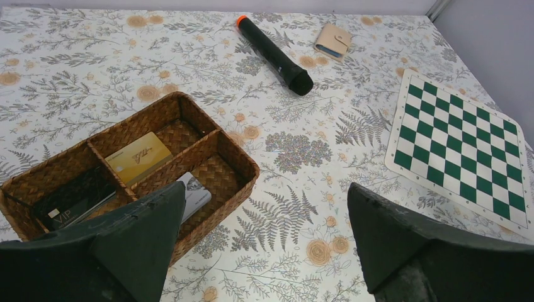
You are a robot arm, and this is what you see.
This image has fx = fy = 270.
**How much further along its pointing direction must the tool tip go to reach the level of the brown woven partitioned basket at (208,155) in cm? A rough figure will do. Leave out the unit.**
20

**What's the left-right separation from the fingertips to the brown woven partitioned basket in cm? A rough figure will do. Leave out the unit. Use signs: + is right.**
-10

